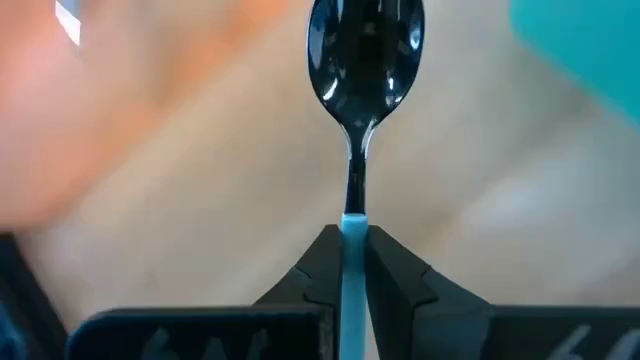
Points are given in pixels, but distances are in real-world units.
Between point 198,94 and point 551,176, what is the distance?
166 millimetres

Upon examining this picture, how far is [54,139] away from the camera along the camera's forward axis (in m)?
0.192

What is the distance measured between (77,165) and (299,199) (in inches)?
5.43

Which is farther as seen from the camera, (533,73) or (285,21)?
(285,21)

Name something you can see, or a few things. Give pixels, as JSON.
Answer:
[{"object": "silver-headed spoon", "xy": [362, 60]}]

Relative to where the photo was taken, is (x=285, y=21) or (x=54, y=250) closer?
(x=285, y=21)

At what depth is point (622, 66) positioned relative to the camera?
120 millimetres

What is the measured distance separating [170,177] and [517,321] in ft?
0.561

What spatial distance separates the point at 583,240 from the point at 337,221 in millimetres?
96

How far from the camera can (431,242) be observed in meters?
0.136

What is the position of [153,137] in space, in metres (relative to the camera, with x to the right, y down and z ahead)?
(-0.092, -0.025, 0.175)

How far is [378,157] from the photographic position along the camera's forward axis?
0.143m

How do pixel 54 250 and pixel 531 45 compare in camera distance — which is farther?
pixel 54 250

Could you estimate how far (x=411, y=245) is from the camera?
0.139 meters

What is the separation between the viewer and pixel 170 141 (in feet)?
0.563

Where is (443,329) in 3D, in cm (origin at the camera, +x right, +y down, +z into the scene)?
(1.7, 2.1, 4.5)

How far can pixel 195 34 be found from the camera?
168mm

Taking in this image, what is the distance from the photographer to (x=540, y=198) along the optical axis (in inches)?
4.98
